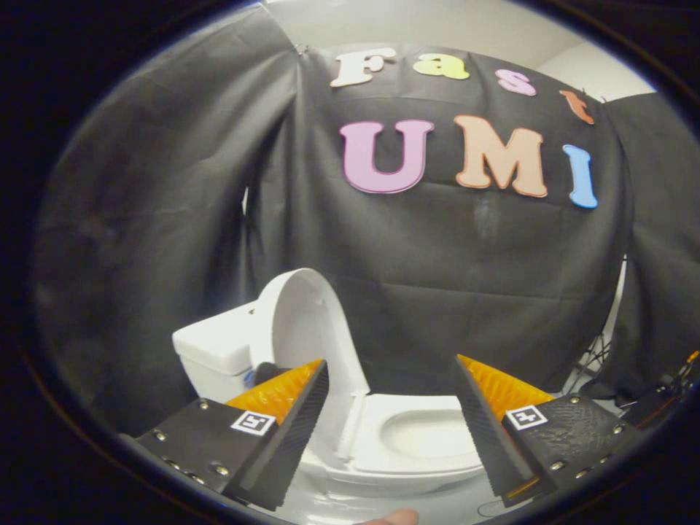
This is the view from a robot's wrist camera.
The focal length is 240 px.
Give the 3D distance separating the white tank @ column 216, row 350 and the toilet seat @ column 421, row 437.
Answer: 21.3 inches
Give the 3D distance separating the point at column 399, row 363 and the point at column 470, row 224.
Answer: 24.3 inches
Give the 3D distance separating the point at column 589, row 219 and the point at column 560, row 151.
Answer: 13.6 inches
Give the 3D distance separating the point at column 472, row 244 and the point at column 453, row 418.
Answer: 24.3 inches
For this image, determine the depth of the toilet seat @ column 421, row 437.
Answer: 16.9 inches
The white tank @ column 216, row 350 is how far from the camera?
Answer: 9.9 inches
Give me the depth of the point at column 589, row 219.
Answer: 22.0 inches
